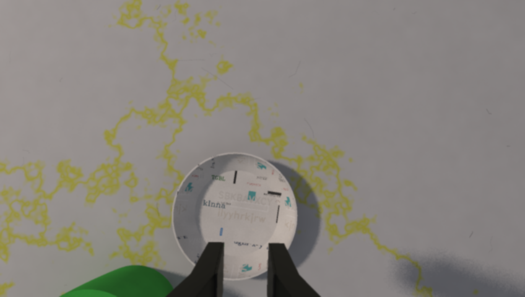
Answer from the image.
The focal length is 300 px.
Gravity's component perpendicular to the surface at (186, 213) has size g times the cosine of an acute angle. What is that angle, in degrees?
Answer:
45
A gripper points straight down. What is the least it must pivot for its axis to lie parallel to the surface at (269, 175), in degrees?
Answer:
43
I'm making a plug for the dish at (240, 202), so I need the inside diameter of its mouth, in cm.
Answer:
9
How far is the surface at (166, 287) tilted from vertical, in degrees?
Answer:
4
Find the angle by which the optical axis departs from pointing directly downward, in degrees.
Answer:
7
